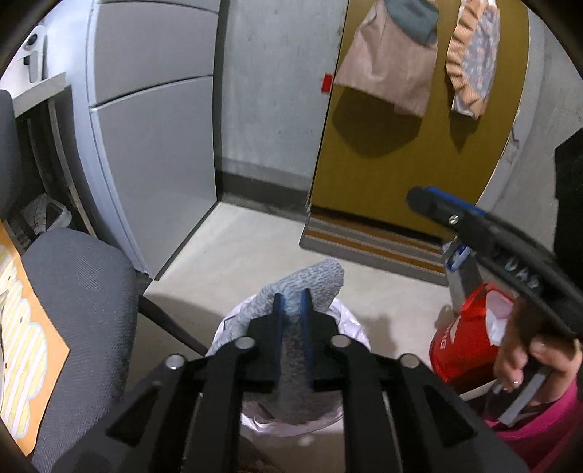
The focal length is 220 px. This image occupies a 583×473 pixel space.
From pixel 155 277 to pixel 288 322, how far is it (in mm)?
764

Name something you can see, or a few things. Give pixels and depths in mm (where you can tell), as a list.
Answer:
- grey office chair (80, 298)
- crumpled grey foam sheet (309, 279): 129 mm
- red bag (470, 334): 422 mm
- mustard door (418, 146): 657 mm
- pale pink bag (349, 320): 386 mm
- striped doormat (375, 239): 970 mm

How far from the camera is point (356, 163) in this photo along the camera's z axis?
0.766 m

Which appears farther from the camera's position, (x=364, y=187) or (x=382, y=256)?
(x=382, y=256)

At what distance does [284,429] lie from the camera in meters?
0.244

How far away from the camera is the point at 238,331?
120 mm

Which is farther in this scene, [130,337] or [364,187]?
[364,187]

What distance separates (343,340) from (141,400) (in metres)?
0.073

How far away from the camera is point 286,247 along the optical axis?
89.2 centimetres

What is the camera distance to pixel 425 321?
699mm

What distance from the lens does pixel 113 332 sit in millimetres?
145

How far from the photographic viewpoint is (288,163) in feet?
2.965

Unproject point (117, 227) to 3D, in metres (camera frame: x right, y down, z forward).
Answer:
(-0.520, -0.053, 0.524)

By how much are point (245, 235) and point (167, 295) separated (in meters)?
0.393

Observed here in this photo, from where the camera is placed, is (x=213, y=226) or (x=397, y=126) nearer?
(x=397, y=126)

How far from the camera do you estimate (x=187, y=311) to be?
638 mm

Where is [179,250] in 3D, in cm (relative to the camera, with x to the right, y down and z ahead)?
(-43.6, 1.7, 80.1)

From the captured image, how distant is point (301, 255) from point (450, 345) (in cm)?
62.7
